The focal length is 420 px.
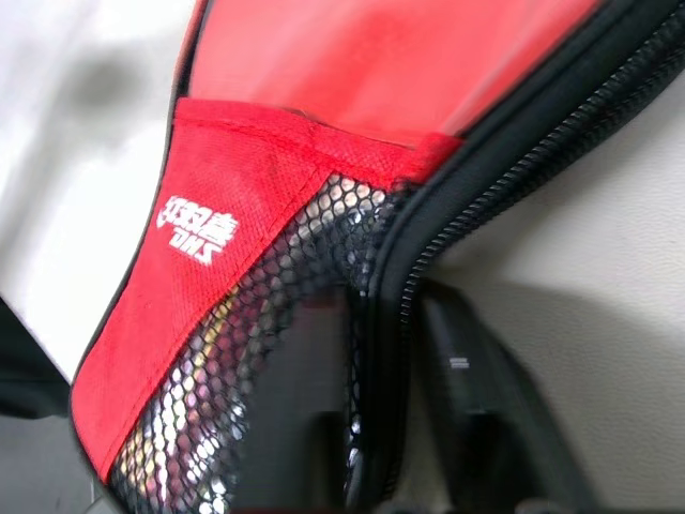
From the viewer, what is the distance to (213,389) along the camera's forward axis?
102 mm

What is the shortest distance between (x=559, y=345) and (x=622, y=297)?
1.5cm

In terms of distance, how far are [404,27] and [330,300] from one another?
7.0 centimetres

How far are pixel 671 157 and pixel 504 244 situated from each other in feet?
0.117

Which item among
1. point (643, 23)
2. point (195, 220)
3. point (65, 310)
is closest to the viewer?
point (643, 23)

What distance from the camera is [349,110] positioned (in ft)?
0.361

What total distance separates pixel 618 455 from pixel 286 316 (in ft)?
0.231

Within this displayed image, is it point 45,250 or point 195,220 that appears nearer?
point 195,220

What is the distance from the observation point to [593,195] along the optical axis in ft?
0.293

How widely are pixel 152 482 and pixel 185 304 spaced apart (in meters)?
0.045

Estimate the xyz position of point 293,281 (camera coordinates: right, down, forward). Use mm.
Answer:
(-10, 6, 96)

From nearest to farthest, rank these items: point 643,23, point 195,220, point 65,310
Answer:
point 643,23
point 195,220
point 65,310

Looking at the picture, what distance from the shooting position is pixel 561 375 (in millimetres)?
86

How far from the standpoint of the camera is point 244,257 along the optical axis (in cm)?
10.5

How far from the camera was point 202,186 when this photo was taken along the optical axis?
124 mm

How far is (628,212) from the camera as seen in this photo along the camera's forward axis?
8.6 centimetres

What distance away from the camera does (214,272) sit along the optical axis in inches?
4.35

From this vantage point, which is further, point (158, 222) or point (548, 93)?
point (158, 222)

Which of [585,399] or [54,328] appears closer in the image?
[585,399]

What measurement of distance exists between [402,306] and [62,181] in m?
0.247

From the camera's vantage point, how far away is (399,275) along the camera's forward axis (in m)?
0.081

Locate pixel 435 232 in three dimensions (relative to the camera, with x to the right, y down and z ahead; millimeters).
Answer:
(18, -4, 79)

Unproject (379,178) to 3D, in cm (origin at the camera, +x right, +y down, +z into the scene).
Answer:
(0.9, -1.6, 8.9)
